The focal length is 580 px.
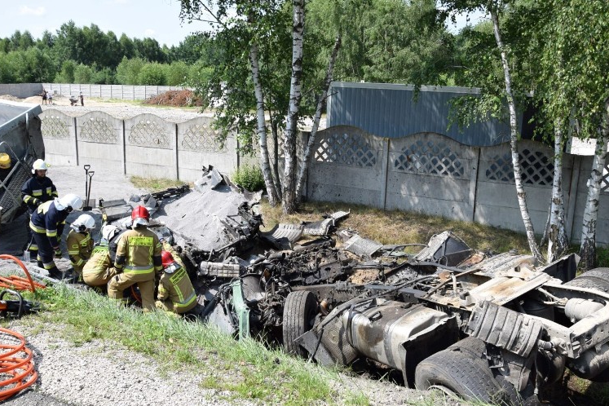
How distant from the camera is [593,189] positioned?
8.48 meters

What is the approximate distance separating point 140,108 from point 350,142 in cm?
3595

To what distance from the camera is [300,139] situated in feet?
40.9

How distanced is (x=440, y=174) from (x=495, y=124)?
3791 millimetres

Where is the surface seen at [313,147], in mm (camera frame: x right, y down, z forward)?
(188, -1150, 12174)

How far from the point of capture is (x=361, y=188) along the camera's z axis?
12.0m

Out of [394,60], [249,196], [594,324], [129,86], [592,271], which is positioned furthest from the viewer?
[129,86]

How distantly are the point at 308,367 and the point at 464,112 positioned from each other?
623 centimetres

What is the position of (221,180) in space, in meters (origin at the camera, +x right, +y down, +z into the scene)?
(-1.38, -0.37, 9.66)

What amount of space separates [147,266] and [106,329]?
134 centimetres

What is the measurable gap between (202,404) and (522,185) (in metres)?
7.35

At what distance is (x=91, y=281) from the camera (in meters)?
7.45

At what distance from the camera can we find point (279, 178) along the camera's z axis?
12.8 m

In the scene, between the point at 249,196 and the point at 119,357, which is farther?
the point at 249,196

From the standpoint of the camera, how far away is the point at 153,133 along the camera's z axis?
15.2 m

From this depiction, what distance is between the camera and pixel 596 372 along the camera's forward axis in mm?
4706

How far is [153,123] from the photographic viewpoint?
1512 cm

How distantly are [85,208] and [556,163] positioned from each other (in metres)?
8.06

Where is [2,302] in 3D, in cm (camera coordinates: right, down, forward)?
(-308, 102, 596)

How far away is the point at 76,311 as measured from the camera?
245 inches

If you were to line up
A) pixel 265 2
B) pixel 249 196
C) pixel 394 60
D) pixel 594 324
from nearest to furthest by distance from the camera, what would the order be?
pixel 594 324 < pixel 249 196 < pixel 265 2 < pixel 394 60

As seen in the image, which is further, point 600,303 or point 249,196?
point 249,196

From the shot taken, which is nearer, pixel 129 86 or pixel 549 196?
pixel 549 196
